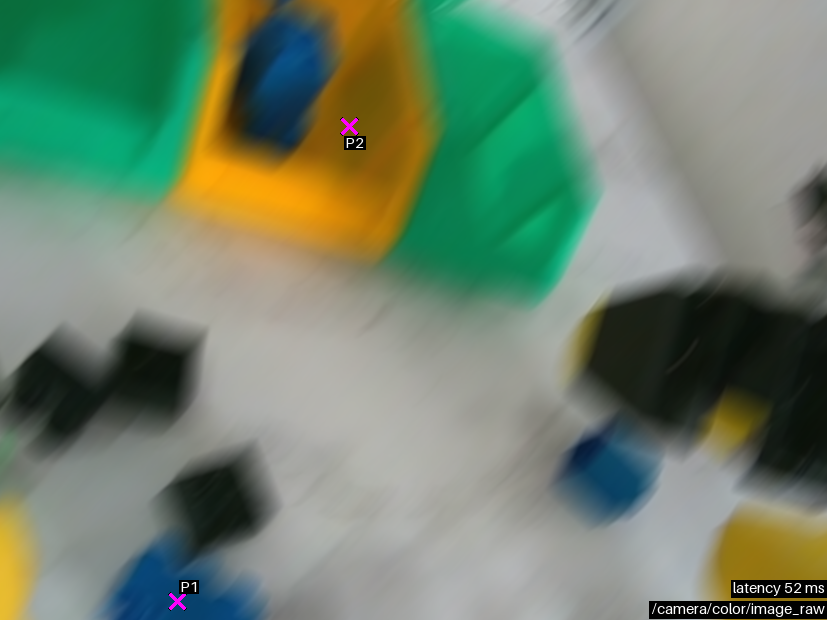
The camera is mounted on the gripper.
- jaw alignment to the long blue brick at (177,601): 6.6 cm left, 12.2 cm down.
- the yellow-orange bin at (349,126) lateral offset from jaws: 1.6 cm left.
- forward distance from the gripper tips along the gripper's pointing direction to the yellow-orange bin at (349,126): 36.9 cm.
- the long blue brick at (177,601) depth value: 23.2 cm.
